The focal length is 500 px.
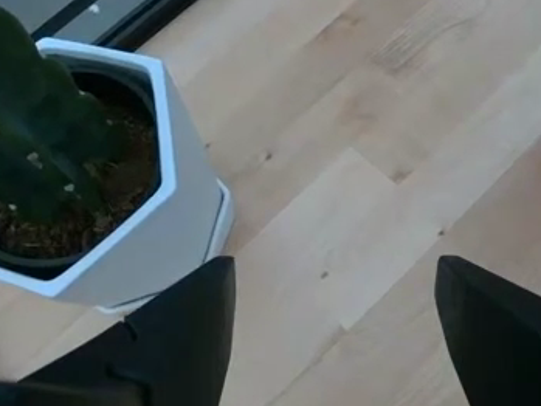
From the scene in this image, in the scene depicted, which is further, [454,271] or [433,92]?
[433,92]

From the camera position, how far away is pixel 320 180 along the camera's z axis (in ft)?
1.215

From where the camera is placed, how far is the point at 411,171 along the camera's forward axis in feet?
1.176

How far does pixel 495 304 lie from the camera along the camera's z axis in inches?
3.12

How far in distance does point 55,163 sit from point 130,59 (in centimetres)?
7.6

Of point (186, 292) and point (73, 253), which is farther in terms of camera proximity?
point (73, 253)

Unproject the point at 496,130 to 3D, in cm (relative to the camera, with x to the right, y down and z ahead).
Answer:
(16.5, -5.3, 35.6)

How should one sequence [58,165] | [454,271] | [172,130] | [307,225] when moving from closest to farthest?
[454,271], [58,165], [172,130], [307,225]

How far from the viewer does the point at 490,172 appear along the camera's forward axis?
0.346 m

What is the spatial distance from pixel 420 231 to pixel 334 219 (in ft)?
0.199

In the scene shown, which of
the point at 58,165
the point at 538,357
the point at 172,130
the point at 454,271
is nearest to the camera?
the point at 538,357

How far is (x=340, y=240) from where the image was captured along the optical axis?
13.81 inches

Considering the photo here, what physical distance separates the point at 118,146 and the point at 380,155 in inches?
7.49

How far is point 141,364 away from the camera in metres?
0.063

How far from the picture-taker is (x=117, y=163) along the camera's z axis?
0.875 ft

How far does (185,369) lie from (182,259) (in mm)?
241

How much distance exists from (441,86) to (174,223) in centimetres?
23.8

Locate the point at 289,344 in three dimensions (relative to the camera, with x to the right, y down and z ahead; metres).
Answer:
(0.013, 0.094, 0.333)

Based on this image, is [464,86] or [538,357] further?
[464,86]

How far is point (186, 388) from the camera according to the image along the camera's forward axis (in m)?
0.074

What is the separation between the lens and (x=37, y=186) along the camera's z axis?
0.756 feet

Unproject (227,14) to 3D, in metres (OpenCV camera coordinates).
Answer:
(-0.038, -0.168, 0.445)

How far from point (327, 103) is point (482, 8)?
150 millimetres
